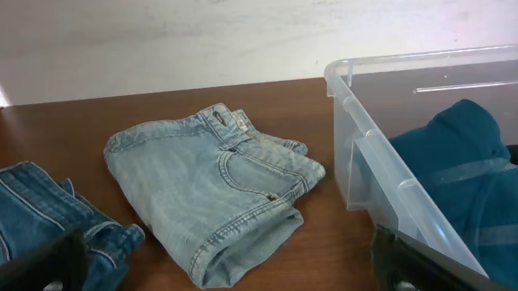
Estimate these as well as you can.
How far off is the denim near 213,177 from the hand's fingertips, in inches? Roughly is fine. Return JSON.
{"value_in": 9}
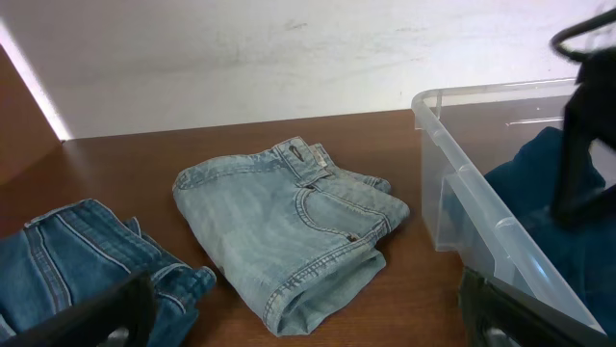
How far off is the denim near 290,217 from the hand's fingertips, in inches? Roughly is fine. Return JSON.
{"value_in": 9}
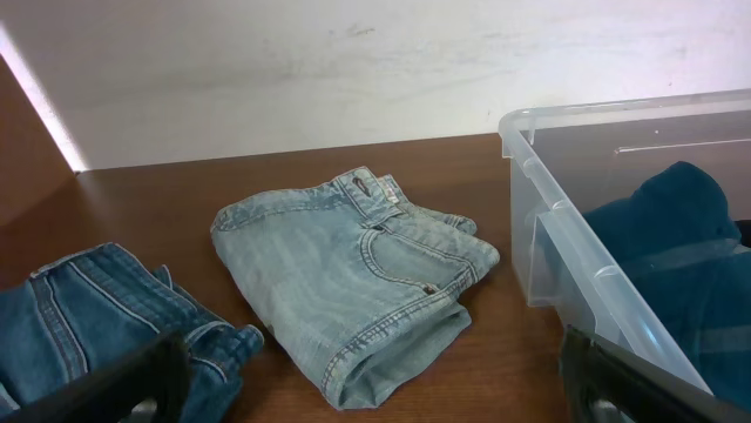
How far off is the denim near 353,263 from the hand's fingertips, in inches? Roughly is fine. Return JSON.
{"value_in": 9}
